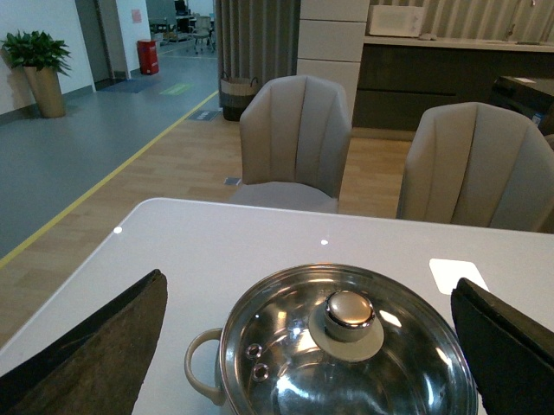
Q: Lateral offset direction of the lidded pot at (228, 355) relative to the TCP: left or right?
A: left
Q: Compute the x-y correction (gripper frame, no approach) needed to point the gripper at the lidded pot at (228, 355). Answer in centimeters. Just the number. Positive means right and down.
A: (-5.6, 21.9)
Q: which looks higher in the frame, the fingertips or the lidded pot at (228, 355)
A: the fingertips
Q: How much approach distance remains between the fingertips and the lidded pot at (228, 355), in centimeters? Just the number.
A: 14.4
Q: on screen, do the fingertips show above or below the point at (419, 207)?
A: below
